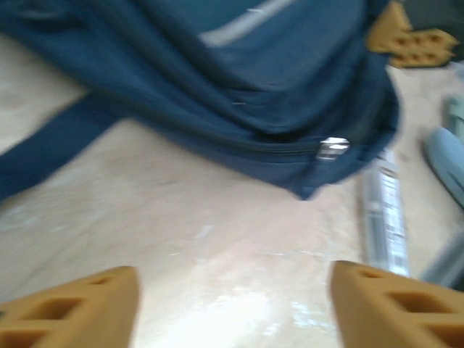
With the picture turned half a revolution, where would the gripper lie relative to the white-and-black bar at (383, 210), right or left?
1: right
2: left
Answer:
1
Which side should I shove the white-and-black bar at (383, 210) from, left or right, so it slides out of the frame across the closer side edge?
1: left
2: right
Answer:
1
